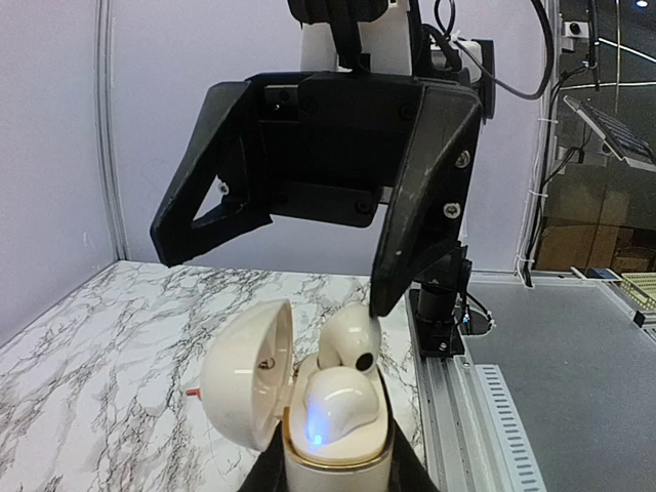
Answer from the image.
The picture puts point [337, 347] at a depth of 85 millimetres.
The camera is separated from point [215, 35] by 617 millimetres.
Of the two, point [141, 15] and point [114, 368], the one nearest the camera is point [114, 368].
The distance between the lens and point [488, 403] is 384 millimetres.
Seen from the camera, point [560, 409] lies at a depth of 356 millimetres.
